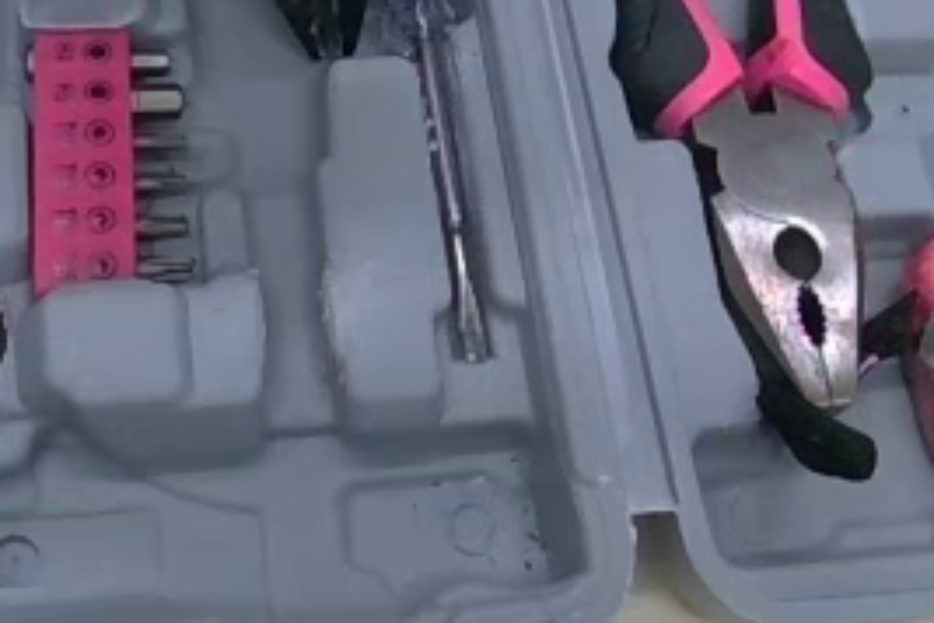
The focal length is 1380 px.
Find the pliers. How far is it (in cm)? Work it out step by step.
Location: (764, 117)
Edge pixels: (630, 109), (863, 48)
Size in pixels = √((863 − 630)² + (109 − 48)²) = 241 px
Actual size ≈ 4.6 cm
Depth = focal length × actual size ÷ size in pixels = 1380 × 4.6 ÷ 241 = 26.3 cm
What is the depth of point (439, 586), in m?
0.210
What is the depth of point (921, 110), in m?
0.258
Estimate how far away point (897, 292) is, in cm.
23.9
